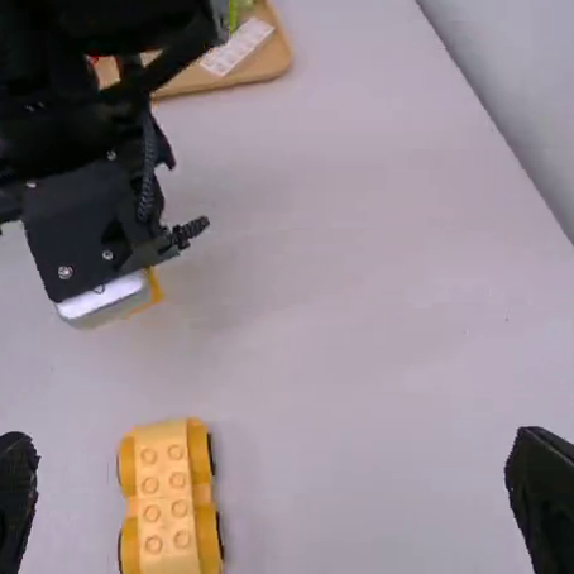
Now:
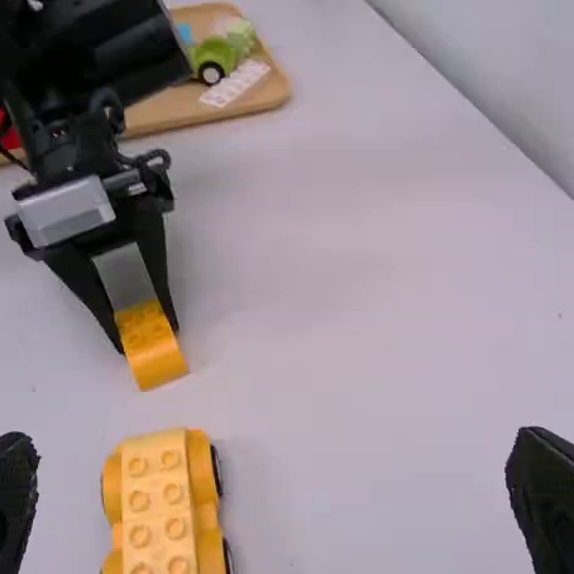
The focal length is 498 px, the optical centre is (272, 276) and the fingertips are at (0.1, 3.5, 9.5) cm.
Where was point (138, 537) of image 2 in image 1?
[150, 515]
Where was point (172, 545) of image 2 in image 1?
[177, 522]
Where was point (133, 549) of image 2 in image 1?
[146, 523]
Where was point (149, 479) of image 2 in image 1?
[158, 468]
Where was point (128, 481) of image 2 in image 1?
[141, 467]
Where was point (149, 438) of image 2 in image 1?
[157, 430]
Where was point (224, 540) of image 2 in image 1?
[217, 513]
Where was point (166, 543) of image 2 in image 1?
[172, 520]
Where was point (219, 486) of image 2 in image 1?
[213, 465]
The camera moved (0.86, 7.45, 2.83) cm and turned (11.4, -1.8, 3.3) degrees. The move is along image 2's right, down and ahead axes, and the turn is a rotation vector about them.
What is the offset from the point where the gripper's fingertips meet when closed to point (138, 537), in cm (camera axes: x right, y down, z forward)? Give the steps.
Same point in image 1: (150, 515)
Lens distortion: small
With the camera's turn undone = (150, 515) rotated by (-11.4, 1.8, -3.3) degrees = (170, 657)
Parallax in y = 657 - 537 = 120 px
Pixels from centre = 657 - 276 = 381 px
Depth = (focal length * move down - pixels from centre * move ahead) / parallax = (498 * 7.45 - 381 * 2.83) / 120 = (3710.1 - 1078.23) / 120 = 2631.87 / 120 = 21.9 cm
Right of the camera = (x - centre x) * depth / focal length = (138 - 272) * 21.9 / 498 = -5.9 cm
Down from the camera = (y - centre y) * depth / focal length = (537 - 276) * 21.9 / 498 = 11.5 cm
From the fingertips = (right, down, depth) - fingertips = (-5.9, 11.5, 21.9) - (0.1, 3.5, 9.5) = (-6.0, 8.0, 12.4) cm
If I closed now, would that point be between the fingertips? no
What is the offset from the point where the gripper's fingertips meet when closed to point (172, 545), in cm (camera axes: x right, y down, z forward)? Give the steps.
Same point in image 1: (177, 522)
Lens distortion: small
With the camera's turn undone = (177, 522) rotated by (-11.4, 1.8, -3.3) degrees = (201, 664)
Parallax in y = 664 - 545 = 119 px
Pixels from centre = 664 - 276 = 388 px
Depth = (focal length * move down - pixels from centre * move ahead) / parallax = (498 * 7.45 - 388 * 2.83) / 119 = (3710.1 - 1098.04) / 119 = 2612.06 / 119 = 22.0 cm
Right of the camera: about -4.4 cm
Down from the camera: about 12.1 cm
From the fingertips = (right, down, depth) - fingertips = (-4.4, 12.1, 22.0) - (0.1, 3.5, 9.5) = (-4.5, 8.6, 12.5) cm
If I closed now, would that point be between the fingertips? no
